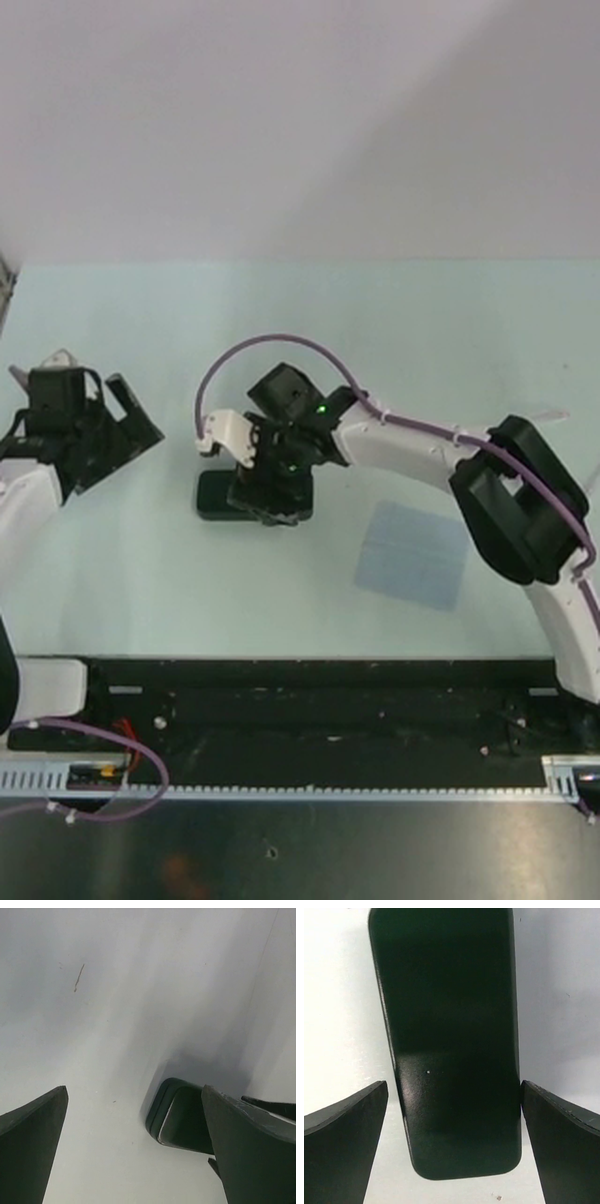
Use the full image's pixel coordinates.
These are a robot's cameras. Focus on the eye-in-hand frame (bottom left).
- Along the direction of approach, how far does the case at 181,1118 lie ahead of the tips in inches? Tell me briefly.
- Along the tool axis, the case at 181,1118 sits beyond the tool tip by 1.1 inches.
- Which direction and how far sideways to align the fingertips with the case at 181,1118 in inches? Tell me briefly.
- Relative to the jaws, the side-to-side position of the case at 181,1118 is 1.9 inches right.
